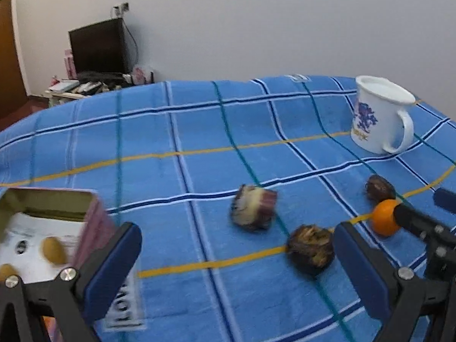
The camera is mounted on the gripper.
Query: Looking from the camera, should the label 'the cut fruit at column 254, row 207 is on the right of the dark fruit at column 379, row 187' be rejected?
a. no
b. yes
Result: b
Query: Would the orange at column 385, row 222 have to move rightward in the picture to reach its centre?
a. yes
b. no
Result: b
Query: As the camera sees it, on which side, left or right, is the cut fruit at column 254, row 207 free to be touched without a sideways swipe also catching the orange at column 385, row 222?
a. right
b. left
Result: b
